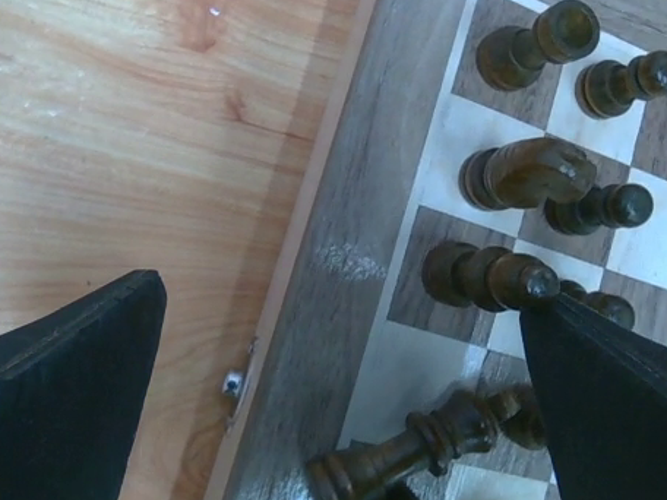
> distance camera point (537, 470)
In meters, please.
0.173 metres.
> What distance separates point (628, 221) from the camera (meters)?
0.149 metres.
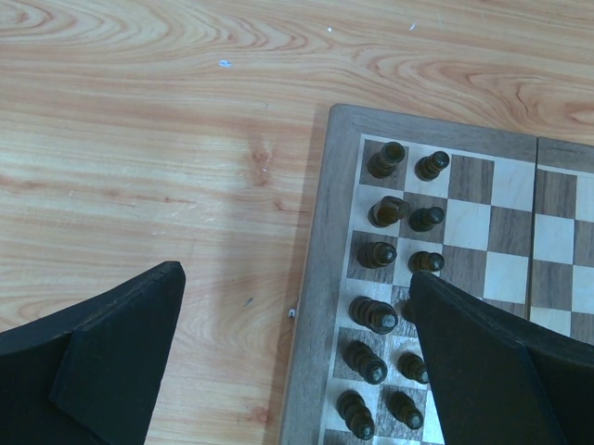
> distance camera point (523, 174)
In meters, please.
0.267 metres.
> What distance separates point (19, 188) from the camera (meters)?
0.268 metres.
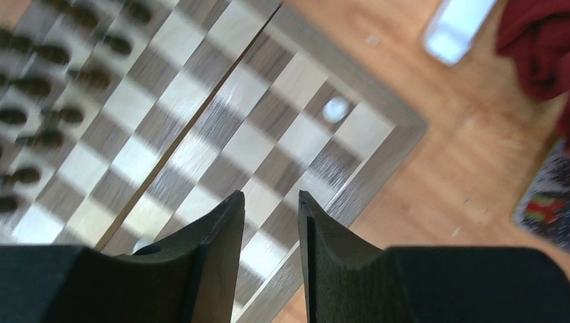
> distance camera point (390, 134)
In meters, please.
0.217 metres.
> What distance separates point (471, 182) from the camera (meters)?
0.246 metres.
